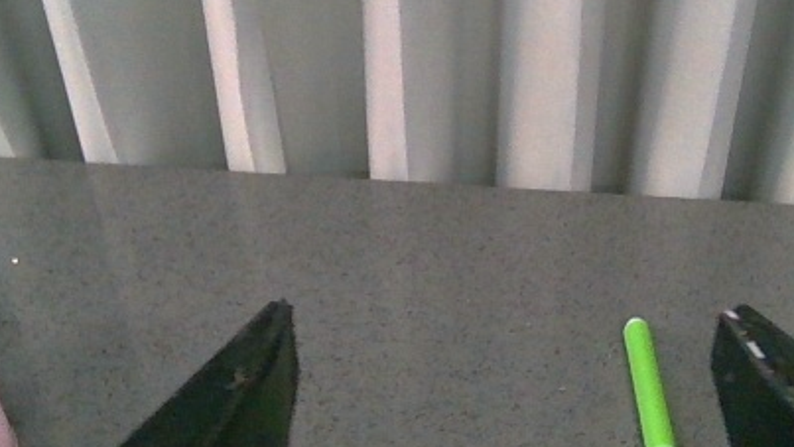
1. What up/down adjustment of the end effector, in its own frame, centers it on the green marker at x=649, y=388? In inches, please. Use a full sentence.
The up/down offset of the green marker at x=649, y=388 from the tool axis, in the gripper's own frame, is 10.2 in down.
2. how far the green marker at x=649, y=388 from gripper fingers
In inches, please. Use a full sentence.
Right now, the green marker at x=649, y=388 is 14.4 in from the gripper tips.
